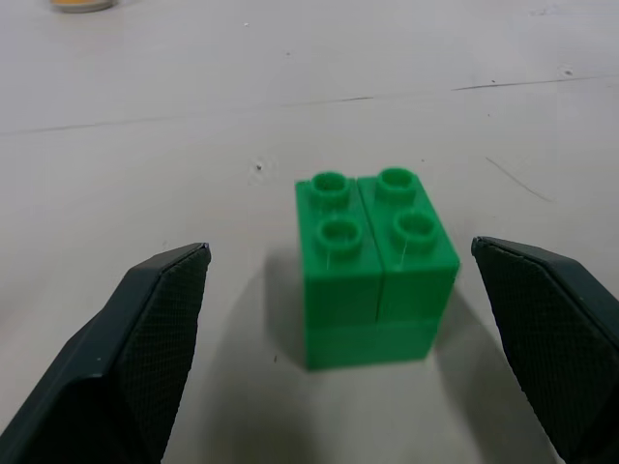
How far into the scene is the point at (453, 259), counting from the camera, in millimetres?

81 millimeters

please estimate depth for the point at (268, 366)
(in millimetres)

106 millimeters

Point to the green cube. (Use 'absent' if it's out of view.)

(374, 275)

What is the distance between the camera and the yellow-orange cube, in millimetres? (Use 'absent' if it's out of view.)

absent

